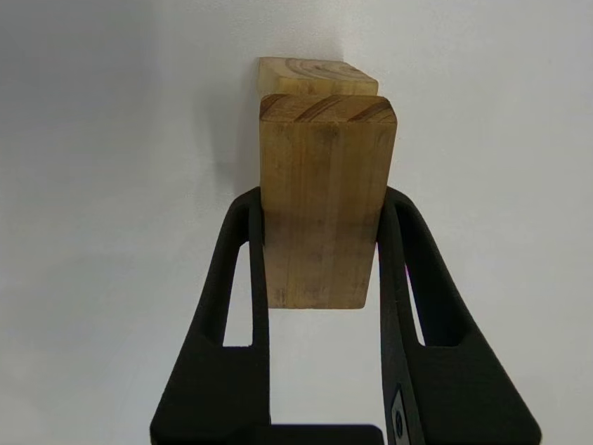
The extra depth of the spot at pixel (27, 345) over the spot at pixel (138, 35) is 42 millimetres.
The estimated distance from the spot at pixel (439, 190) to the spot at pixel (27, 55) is 185 millimetres.
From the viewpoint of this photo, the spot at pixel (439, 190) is 228 millimetres away.
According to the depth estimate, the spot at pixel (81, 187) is 178 millimetres from the camera.
